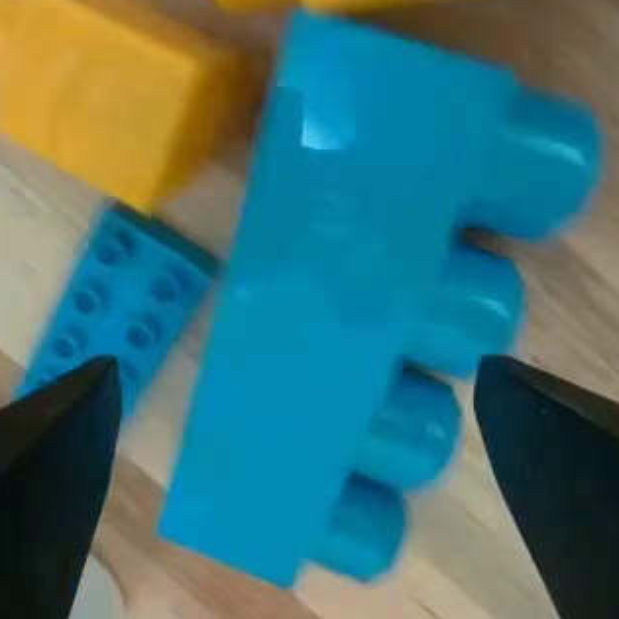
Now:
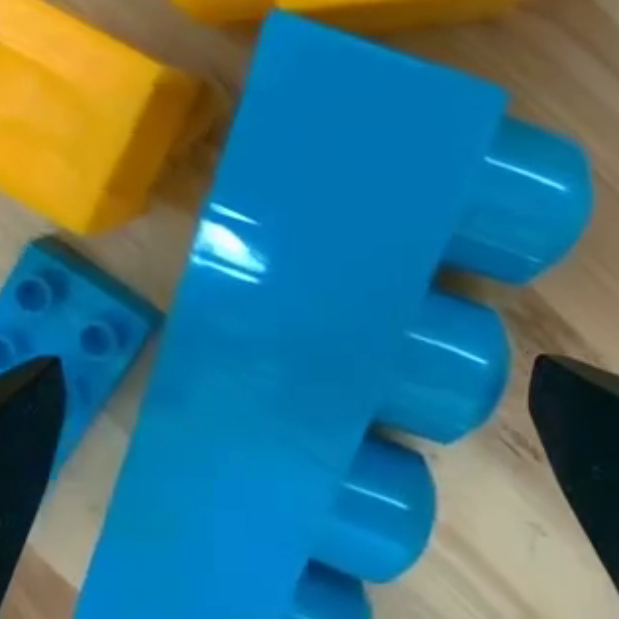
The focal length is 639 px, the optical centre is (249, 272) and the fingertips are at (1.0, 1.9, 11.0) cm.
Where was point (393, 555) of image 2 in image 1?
[423, 467]
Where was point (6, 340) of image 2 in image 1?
[91, 292]
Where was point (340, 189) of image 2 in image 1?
[364, 167]
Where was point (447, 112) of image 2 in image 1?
[459, 96]
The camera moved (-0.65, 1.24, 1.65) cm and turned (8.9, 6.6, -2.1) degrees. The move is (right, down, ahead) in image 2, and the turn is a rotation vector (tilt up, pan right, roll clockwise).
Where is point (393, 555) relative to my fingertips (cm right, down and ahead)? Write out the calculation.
Same point in image 1: (423, 467)
Lens distortion: small
Without the rotation = (423, 467) rotated by (-8.9, -6.6, 2.1) degrees = (345, 581)
Disparity in x = 345 − 393 = -48 px
Pixels from centre = 345 − 249 = 96 px
Depth = (focal length × move right − pixels from centre × move ahead) ÷ disparity = (639 × (-0.65) − 96 × 1.65) ÷ (-48) = (-415.35 − 158.4) ÷ (-48) = -573.75 ÷ (-48) = 12.0 cm
Right of the camera = (x − centre x) × depth ÷ focal length = (393 − 249) × 12.0 ÷ 639 = 2.7 cm
Down from the camera = (y − centre y) × depth ÷ focal length = (555 − 272) × 12.0 ÷ 639 = 5.3 cm
Offset = (right, down, depth) − fingertips = (2.7, 5.3, 12.0) − (1.0, 1.9, 11.0) = (1.7, 3.4, 1.0) cm
Between the fingers? no
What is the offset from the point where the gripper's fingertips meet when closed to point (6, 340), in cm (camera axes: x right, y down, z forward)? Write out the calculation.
Same point in image 1: (91, 292)
Lens distortion: small
Without the rotation = (91, 292) rotated by (-8.9, -6.6, 2.1) degrees = (4, 388)
Disparity in y = 388 − 340 = 48 px
Pixels from centre = 388 − 272 = 116 px
Depth = (focal length × move down − pixels from centre × move ahead) ÷ disparity = (639 × 1.24 − 116 × 1.65) ÷ 48 = (792.36 − 191.4) ÷ 48 = 600.96 ÷ 48 = 12.5 cm
Right of the camera = (x − centre x) × depth ÷ focal length = (6 − 249) × 12.5 ÷ 639 = -4.8 cm
Down from the camera = (y − centre y) × depth ÷ focal length = (340 − 272) × 12.5 ÷ 639 = 1.3 cm
Offset = (right, down, depth) − fingertips = (-4.8, 1.3, 12.5) − (1.0, 1.9, 11.0) = (-5.8, -0.6, 1.5) cm
Between the fingers? no
